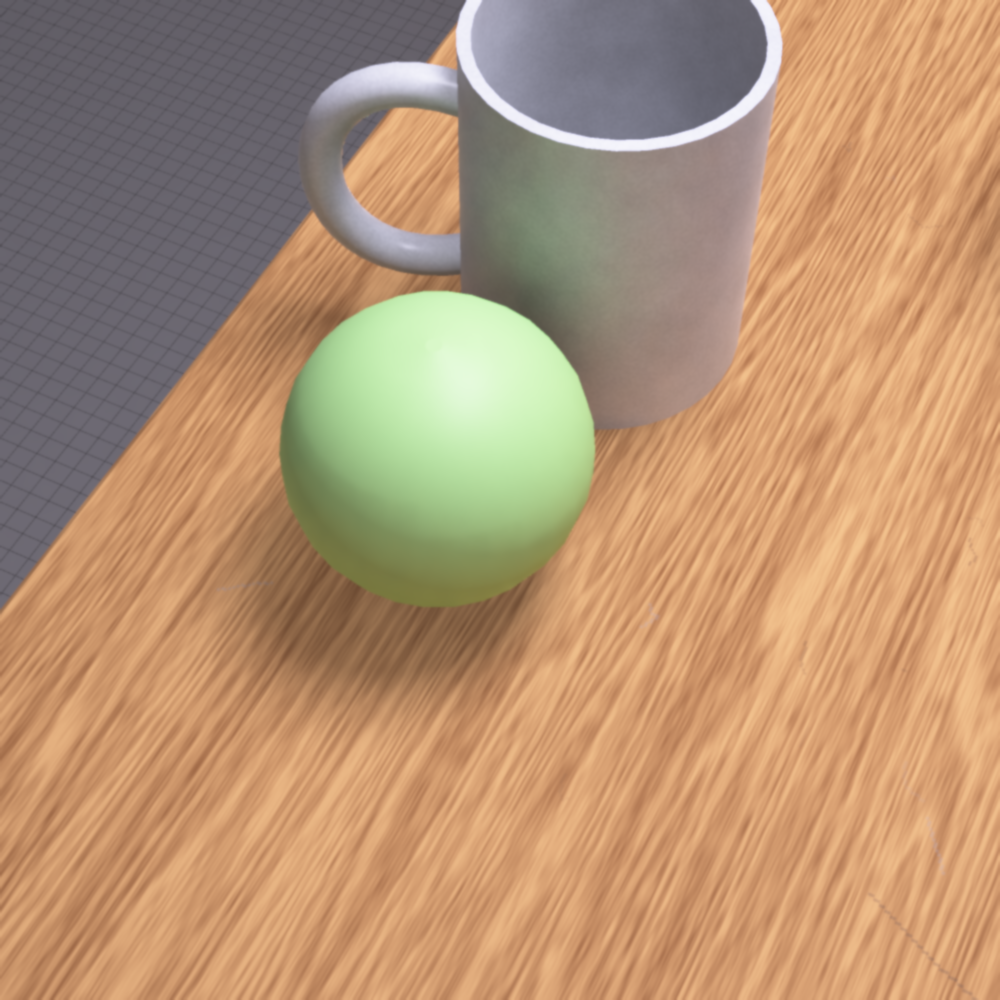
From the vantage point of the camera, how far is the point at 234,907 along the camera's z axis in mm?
392

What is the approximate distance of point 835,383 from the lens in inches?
18.67

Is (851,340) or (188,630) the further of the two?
(851,340)

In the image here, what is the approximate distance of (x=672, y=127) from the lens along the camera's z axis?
1.543 ft

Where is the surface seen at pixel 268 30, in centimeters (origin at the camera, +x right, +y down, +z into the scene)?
(-22.0, -44.5, 186.0)

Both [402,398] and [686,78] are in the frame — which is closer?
[402,398]

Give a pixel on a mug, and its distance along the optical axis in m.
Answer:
(582, 207), 0.408 m

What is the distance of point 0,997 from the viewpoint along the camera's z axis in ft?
1.249

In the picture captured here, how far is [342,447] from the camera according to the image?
391 mm

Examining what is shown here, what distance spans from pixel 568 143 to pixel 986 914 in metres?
0.176

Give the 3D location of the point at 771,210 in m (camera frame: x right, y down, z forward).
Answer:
(0.071, -0.075, 0.509)

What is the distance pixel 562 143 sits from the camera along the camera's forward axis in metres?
0.395

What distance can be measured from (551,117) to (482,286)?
0.051m

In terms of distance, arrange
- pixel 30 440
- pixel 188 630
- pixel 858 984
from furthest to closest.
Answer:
1. pixel 30 440
2. pixel 188 630
3. pixel 858 984

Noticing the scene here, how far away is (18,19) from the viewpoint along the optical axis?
1.868 meters

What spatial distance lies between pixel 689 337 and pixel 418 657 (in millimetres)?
96

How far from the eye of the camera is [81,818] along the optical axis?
40.4 cm

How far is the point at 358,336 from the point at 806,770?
0.130 m
